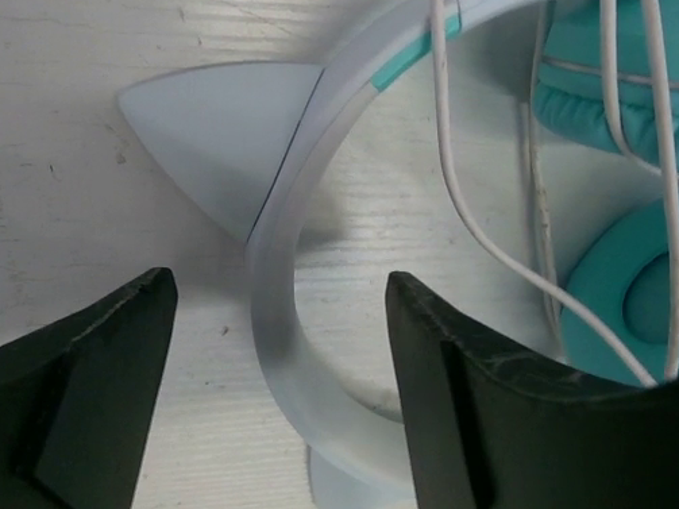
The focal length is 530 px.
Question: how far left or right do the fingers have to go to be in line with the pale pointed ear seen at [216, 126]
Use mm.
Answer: 17 mm left

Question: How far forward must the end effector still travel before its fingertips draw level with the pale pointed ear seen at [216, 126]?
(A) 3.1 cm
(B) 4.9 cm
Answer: (A) 3.1 cm

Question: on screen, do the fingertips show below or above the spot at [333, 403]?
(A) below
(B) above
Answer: (B) above

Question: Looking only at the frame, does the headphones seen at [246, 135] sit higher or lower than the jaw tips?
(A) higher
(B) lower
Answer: (A) higher

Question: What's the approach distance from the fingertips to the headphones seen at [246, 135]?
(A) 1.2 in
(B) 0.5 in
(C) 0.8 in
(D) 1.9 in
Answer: (A) 1.2 in

